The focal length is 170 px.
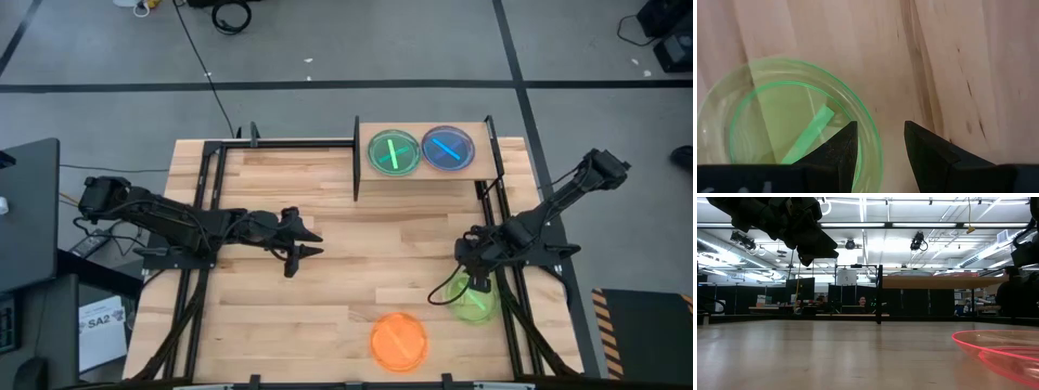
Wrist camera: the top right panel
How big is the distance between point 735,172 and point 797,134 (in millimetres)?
109

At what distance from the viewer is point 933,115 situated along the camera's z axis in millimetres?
127

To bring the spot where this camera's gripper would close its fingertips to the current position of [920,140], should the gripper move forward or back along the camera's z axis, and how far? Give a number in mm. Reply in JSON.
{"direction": "back", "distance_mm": 28}

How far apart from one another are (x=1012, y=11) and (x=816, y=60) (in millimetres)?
138

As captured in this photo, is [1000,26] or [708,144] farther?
[708,144]

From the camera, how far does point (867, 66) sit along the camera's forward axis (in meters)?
0.127

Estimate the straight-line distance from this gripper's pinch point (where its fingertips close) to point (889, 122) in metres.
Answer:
0.023

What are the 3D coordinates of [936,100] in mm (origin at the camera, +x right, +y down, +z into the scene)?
(51, 2, 126)

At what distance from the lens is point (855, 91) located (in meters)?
0.130

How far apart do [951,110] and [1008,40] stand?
59 millimetres

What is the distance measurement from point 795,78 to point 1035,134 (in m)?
0.180

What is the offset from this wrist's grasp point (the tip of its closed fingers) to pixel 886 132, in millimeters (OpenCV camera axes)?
(5, 7, 23)

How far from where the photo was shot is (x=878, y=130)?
0.434ft

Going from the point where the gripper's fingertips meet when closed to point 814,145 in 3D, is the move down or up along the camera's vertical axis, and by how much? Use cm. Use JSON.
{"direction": "down", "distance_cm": 2.0}

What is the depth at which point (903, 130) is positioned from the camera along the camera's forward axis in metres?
0.131

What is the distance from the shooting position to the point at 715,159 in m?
0.150

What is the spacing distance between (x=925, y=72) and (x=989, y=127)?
0.061 meters

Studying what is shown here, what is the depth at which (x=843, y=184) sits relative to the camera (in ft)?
0.217

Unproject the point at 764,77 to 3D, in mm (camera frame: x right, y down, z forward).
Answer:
(-80, -16, 136)

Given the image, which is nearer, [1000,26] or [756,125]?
[1000,26]

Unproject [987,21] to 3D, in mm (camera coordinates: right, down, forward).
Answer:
(82, -51, 115)

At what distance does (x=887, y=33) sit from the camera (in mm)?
123

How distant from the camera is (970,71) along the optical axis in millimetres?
121

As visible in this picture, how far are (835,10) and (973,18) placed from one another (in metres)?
0.095
